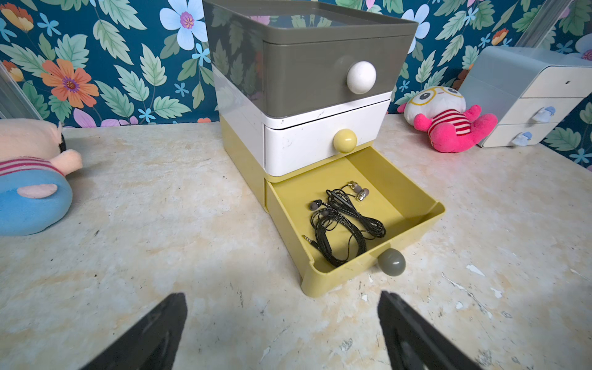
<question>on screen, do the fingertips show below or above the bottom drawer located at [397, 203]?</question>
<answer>below</answer>
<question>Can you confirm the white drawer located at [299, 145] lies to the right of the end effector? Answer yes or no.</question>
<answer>yes</answer>
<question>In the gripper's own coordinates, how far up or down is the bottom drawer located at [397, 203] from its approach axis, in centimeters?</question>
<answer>down: 8.1cm</answer>
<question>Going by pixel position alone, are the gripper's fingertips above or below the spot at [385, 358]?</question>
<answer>above</answer>
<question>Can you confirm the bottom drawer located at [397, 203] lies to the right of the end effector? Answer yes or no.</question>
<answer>yes</answer>
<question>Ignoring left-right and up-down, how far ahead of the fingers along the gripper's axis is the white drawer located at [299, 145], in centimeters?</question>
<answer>around 17.4cm</answer>
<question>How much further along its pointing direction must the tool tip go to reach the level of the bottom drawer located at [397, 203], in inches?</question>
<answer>around 8.4in</answer>
